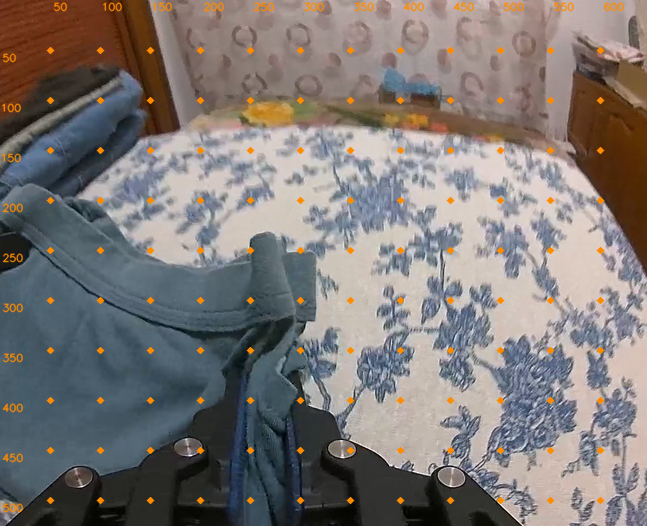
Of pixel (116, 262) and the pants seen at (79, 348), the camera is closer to the pants seen at (79, 348).
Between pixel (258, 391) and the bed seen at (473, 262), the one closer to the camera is pixel (258, 391).
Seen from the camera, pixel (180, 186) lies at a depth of 12 inches.
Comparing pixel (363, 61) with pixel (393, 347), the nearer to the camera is pixel (393, 347).
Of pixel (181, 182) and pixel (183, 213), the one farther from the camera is pixel (181, 182).
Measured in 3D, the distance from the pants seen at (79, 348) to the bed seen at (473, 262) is 9 inches.
